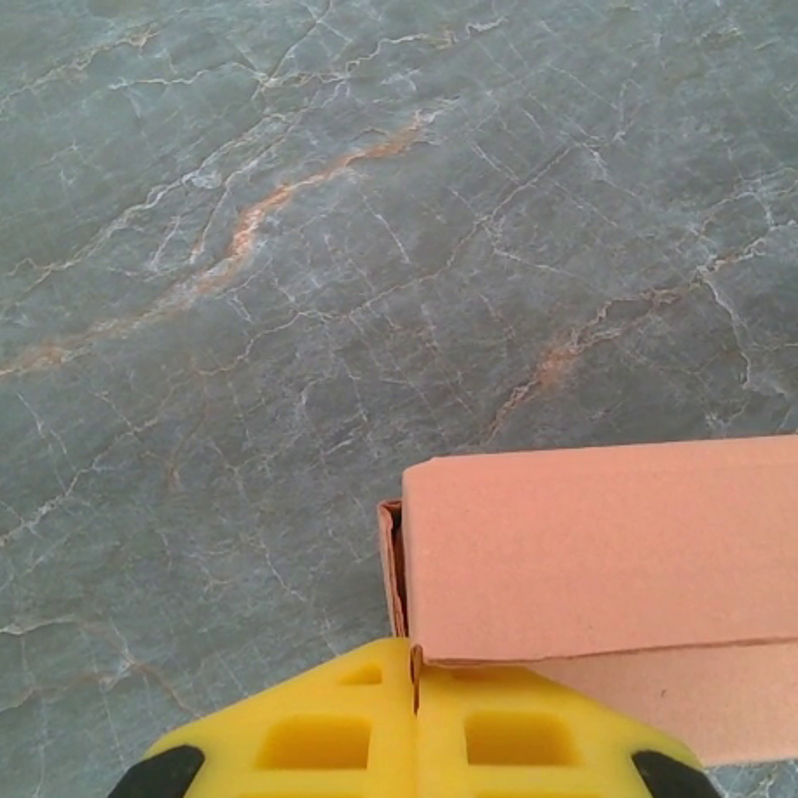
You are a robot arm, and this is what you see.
In the tool frame, the up-or-down offset from the tool line to the box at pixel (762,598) is 0.015 m up.
Measured from the camera, the box is 0.086 m away.
Lining my fingers up with the box takes a sideways move of 0.043 m to the right.
